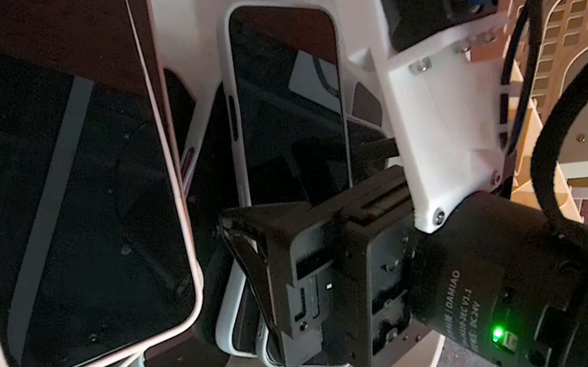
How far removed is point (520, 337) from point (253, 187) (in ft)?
0.463

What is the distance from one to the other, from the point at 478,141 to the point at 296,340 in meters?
0.106

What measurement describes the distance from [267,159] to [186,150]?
42 mm

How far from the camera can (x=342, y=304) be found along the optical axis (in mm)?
192

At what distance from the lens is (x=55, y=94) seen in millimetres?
169

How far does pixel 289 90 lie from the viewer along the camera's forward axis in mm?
262

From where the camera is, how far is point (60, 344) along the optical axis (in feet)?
0.521

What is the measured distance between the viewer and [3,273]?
0.152 m

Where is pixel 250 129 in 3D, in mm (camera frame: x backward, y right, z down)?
(-248, -23, -25)

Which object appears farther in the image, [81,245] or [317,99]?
[317,99]

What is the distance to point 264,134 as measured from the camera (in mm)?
253

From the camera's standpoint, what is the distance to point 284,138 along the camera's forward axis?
260mm

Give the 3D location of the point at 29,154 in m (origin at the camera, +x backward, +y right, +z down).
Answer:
(-0.162, -0.090, -0.008)

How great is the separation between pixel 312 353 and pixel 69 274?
0.339 feet

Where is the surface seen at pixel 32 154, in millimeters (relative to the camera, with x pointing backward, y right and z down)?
(-162, -89, -8)

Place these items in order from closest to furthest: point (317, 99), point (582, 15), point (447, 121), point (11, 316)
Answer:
point (11, 316) → point (447, 121) → point (317, 99) → point (582, 15)

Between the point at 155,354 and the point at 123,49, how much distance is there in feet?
0.436

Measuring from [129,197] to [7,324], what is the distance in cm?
5.7

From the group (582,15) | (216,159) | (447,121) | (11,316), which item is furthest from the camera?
(582,15)

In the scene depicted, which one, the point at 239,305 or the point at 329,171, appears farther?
the point at 329,171

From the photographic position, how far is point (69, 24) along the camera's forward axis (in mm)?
175

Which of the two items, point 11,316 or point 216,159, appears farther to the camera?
point 216,159

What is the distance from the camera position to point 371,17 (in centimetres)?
17.8
